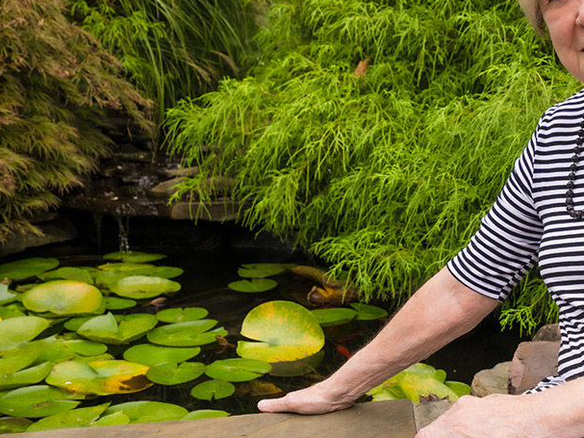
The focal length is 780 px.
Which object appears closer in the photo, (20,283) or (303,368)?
(303,368)

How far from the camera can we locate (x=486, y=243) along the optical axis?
1.38 meters

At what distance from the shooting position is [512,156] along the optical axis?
2.49 metres

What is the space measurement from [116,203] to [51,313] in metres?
1.06

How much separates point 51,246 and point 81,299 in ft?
3.39

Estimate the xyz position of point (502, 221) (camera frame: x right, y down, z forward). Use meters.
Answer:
(0.38, 0.01, 1.38)

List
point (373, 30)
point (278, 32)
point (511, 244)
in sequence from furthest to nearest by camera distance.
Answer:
point (278, 32), point (373, 30), point (511, 244)

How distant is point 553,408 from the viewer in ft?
3.29

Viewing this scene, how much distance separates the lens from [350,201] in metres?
3.03

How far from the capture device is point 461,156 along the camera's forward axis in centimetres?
270

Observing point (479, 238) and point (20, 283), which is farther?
point (20, 283)

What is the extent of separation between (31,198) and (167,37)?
1.17 metres

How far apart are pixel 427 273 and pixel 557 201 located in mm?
1524

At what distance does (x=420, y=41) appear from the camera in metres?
3.17

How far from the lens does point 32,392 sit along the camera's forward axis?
246 centimetres

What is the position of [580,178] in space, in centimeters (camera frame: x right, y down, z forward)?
(47, -6, 121)

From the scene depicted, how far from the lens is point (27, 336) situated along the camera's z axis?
110 inches

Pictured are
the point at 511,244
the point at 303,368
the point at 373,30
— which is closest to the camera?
the point at 511,244

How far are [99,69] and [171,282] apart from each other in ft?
3.38

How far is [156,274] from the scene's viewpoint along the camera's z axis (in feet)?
11.5

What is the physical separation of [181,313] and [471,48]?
152cm

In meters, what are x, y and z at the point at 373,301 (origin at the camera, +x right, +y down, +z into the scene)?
(0.33, 0.33, 3.15)

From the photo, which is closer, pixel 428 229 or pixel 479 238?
pixel 479 238
